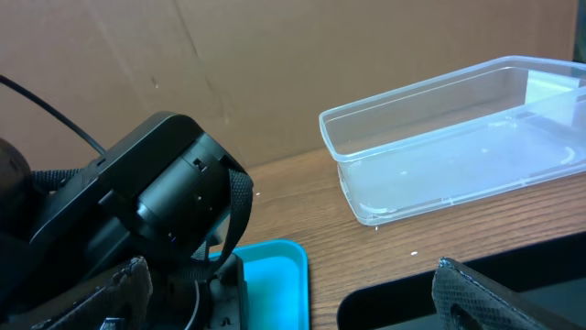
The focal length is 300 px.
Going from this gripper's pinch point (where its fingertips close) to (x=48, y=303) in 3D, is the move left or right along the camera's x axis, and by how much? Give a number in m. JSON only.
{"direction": "left", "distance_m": 0.052}

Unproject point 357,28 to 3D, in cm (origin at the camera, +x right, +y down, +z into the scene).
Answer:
(12.1, -24.2, 53.2)

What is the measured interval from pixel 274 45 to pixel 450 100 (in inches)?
12.49

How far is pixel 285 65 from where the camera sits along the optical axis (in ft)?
1.841

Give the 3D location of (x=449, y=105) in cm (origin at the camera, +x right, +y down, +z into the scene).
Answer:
(25.9, -9.4, 48.2)

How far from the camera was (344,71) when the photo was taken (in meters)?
0.567

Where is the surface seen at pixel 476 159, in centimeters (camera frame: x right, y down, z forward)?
(22.7, -0.5, 36.0)

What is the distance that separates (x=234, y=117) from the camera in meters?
0.608

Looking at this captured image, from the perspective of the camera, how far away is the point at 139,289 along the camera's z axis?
0.089 meters

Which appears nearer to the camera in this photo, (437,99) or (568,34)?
(437,99)

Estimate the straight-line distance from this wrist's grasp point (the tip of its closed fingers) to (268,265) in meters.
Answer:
0.290

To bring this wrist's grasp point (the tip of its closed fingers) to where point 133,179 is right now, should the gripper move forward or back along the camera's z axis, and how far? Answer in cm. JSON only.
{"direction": "forward", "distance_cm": 4.9}

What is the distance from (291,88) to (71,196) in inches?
19.13

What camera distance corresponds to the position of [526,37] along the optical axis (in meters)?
0.539

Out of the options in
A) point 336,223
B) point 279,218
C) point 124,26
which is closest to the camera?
point 336,223

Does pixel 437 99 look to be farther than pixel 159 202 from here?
Yes

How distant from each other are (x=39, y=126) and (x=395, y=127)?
0.713 m

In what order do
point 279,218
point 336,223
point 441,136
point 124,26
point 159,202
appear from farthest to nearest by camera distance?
point 124,26
point 279,218
point 336,223
point 441,136
point 159,202

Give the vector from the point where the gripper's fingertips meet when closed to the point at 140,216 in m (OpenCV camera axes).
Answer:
(-0.073, -0.009, 0.049)

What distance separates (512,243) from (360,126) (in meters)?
0.269

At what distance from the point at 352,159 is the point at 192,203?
214mm

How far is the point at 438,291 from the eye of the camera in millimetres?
92

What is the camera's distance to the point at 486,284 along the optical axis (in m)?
0.072

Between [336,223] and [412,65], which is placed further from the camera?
[412,65]

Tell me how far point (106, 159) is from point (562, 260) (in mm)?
336

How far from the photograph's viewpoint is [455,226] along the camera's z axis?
0.334m

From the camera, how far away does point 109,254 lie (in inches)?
5.58
